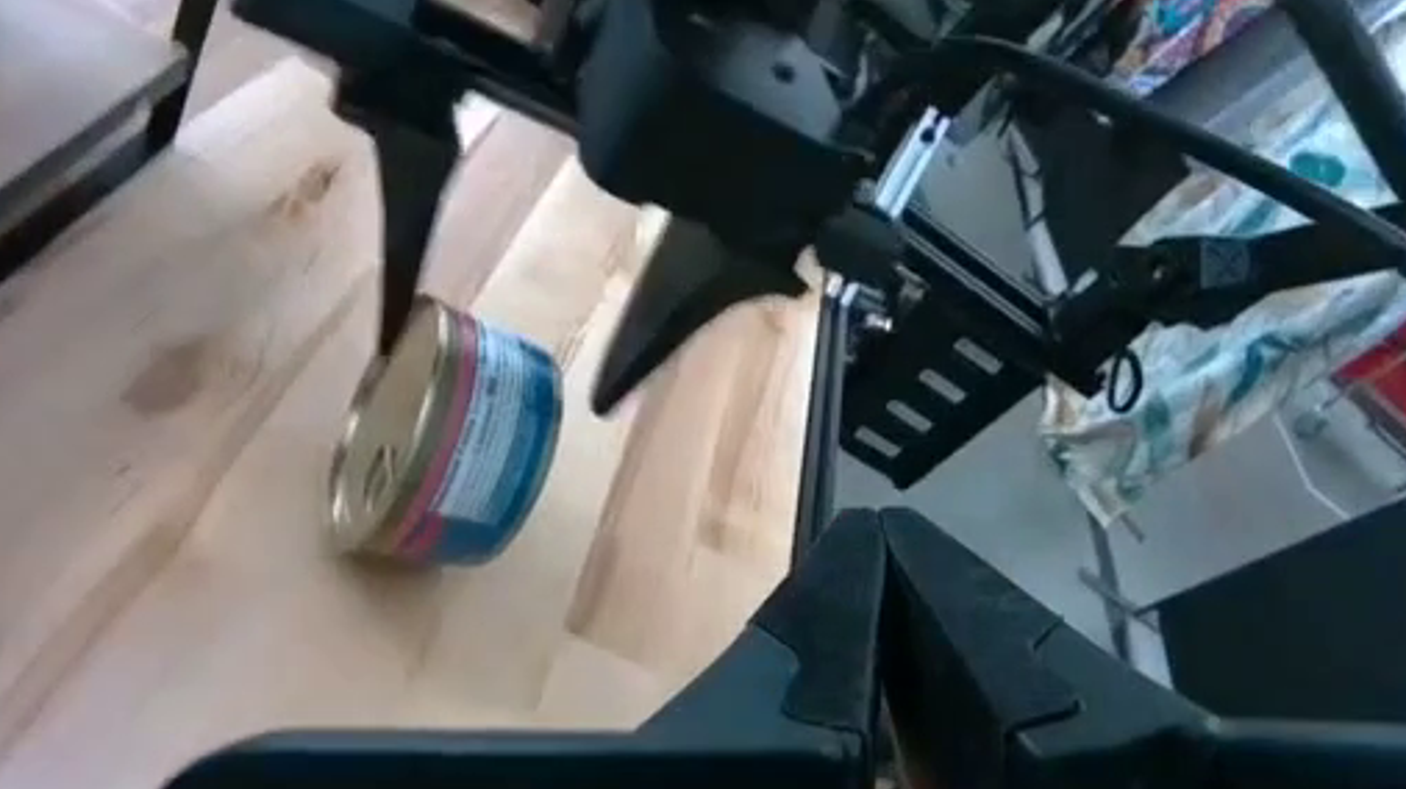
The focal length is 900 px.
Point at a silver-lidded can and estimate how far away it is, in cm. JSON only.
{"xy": [448, 440], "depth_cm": 26.0}
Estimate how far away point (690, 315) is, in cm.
27.2
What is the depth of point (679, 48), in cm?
17.7
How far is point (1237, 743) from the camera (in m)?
0.04
